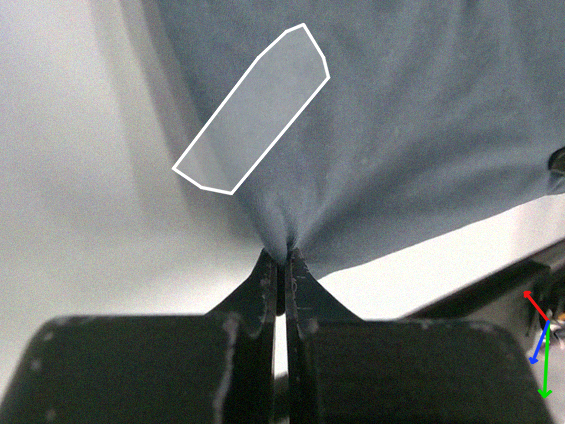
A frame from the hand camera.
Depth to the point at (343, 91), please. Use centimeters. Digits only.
14.3
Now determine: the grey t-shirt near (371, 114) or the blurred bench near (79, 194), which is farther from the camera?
grey t-shirt
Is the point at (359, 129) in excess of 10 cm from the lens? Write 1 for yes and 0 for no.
1
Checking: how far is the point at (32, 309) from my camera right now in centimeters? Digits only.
11.9
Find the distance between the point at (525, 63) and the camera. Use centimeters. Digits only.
20.7
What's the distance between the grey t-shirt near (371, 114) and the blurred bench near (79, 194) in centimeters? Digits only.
12.2
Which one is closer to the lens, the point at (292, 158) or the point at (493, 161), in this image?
point at (292, 158)
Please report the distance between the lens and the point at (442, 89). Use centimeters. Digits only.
17.6
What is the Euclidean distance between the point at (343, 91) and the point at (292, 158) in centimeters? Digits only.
3.7
